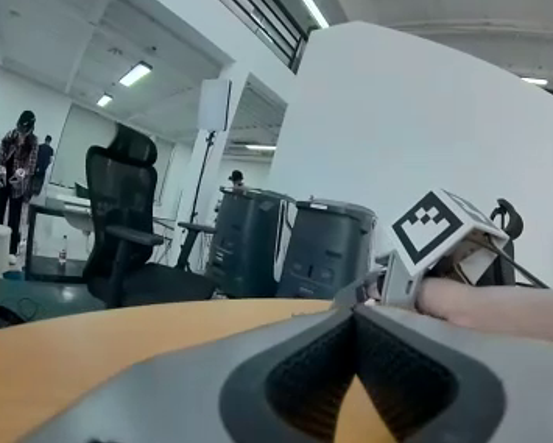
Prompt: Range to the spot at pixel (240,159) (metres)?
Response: It's roughly 7.290 m from the lens.

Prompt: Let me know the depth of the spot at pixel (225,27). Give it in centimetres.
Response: 215.8 cm.

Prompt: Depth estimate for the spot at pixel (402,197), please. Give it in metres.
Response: 2.039 m, roughly.

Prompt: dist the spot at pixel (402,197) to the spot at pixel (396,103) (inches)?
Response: Somewhere around 43.3 in.

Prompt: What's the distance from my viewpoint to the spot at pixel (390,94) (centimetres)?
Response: The spot at pixel (390,94) sits about 220.4 cm away.

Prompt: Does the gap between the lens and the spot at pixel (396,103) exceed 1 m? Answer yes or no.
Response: yes

